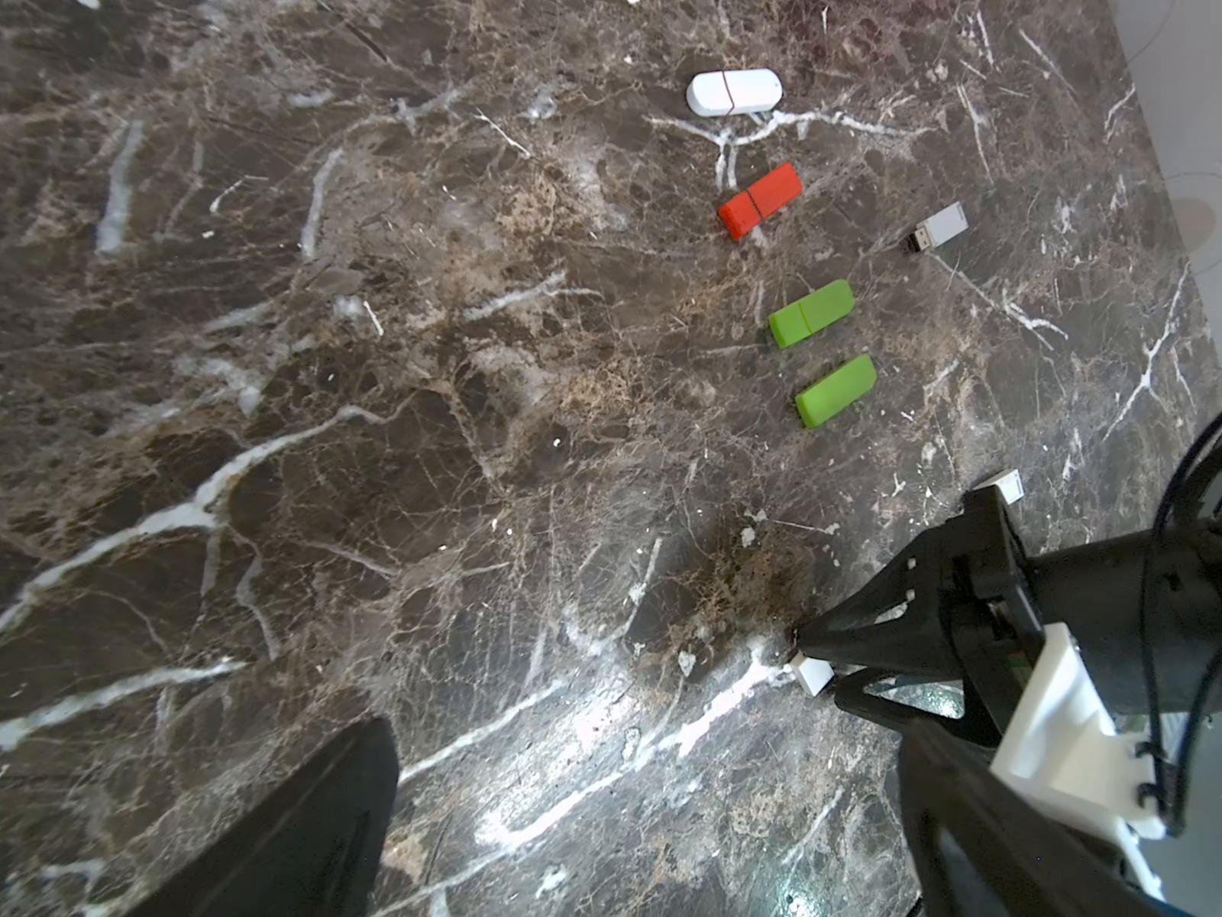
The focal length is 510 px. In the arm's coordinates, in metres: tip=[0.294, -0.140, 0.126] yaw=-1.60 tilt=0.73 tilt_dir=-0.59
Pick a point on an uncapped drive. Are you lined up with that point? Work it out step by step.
Uncapped drive: at (939, 227)
Going straight down, the gripper lands at: (513, 635)
Offset right in the image ≈ 0.263 m
Offset up in the image ≈ 0.217 m
Image right, in the arm's axes = (cos(yaw), sin(yaw)) = (cos(-1.60), sin(-1.60)) = (-0.029, -1.000)
Image up, in the arm's axes = (-sin(yaw), cos(yaw)) = (1.000, -0.029)
Move = offset right × image right + offset up × image up = 0.263 × (-0.029, -1.000) + 0.217 × (1.000, -0.029) = (0.209, -0.269) m
Target = tip + move = (0.294, -0.140) + (0.209, -0.269) = (0.503, -0.409) m
Length of the move = √(0.209² + (-0.269)²) = 0.341 m
Lined up (within 0.02 m)? 0.341 ≥ 0.02, so no
